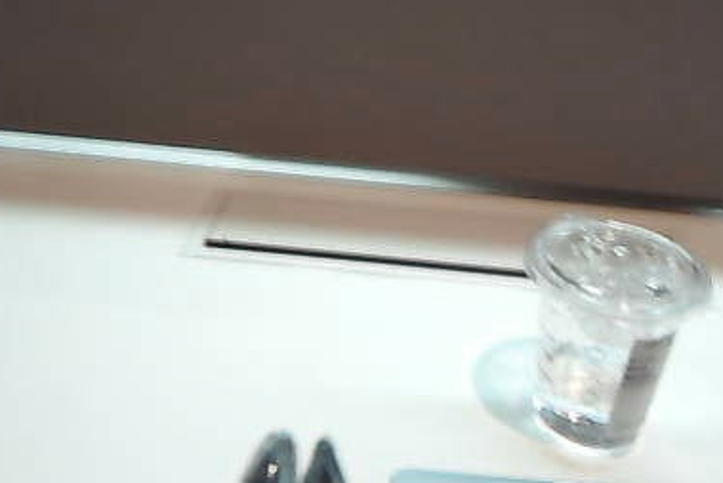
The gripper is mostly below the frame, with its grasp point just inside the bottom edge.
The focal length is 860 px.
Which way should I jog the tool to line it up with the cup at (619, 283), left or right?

Right

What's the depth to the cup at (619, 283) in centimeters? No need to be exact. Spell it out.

Forty-five centimetres

